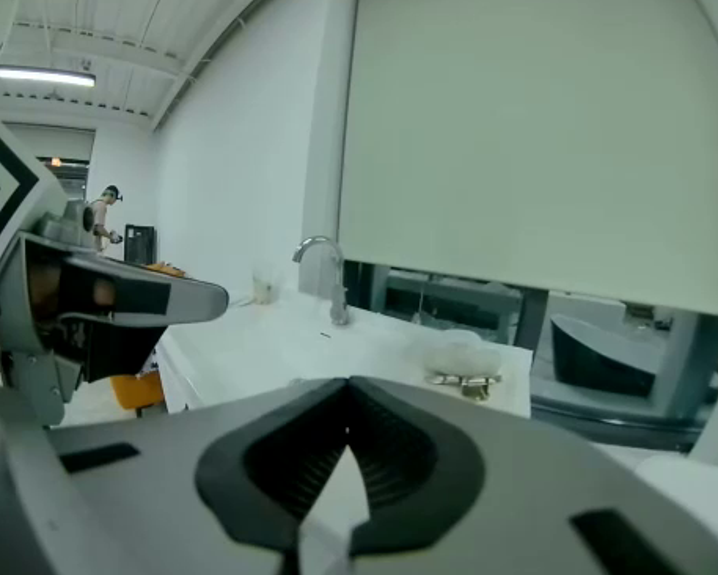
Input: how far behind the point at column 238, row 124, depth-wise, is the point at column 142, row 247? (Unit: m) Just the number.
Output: 1.321
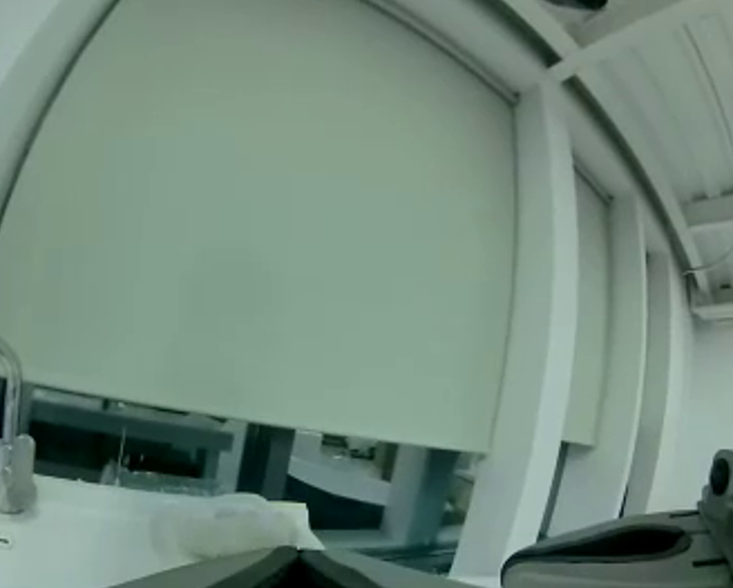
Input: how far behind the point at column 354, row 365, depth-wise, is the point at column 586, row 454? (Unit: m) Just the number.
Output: 0.849
